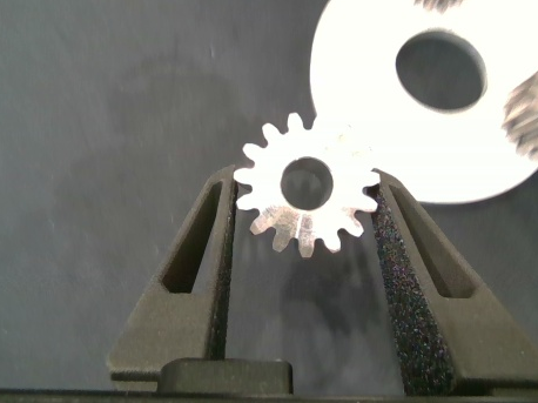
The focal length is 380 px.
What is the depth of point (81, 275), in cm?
19.1
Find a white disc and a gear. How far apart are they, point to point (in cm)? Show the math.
White disc: at (443, 149), depth ≈ 20.0 cm
Gear: at (315, 146), depth ≈ 10.8 cm
Difference in the image plane ≈ 7.9 cm
Depth difference = 20.0 − 10.8 = 9.2 cm
Distance = √(difference in the image plane² + depth difference²) = √(7.9² + 9.2²) = 12.1 cm
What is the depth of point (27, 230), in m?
0.194
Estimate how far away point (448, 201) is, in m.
0.196
